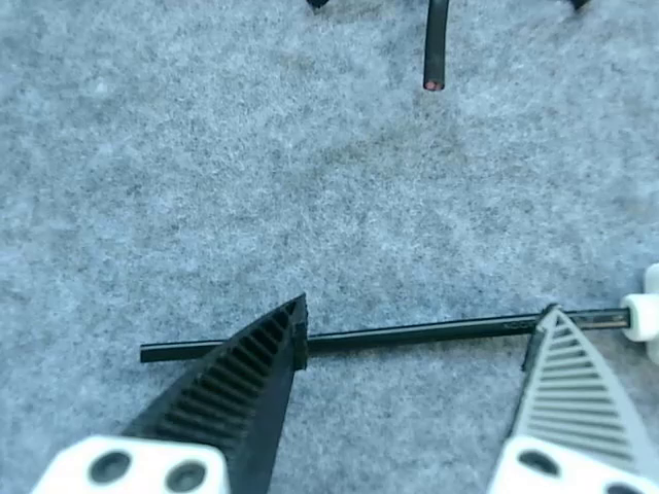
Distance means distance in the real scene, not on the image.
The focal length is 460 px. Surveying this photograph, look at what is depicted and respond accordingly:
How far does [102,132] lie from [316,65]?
66mm

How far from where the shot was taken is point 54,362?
13.4 centimetres

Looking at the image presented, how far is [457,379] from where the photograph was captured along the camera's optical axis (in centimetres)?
12.8

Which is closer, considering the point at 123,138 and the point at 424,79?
the point at 424,79

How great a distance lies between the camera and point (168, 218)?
0.14 m

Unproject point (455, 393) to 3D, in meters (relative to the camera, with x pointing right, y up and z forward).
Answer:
(0.035, -0.040, 0.128)

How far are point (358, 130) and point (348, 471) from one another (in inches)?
3.75

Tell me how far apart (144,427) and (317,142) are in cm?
8.6

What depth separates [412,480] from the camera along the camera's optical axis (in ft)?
0.42

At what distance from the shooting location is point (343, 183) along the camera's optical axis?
0.435 feet

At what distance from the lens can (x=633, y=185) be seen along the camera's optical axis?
0.420 feet

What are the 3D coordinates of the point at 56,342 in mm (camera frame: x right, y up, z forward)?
(-79, -27, 135)

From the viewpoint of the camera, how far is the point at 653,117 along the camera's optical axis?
12.9cm

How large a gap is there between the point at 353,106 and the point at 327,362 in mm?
73

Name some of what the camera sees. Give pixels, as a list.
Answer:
- short cord [412, 333]

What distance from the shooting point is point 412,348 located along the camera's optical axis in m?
0.13
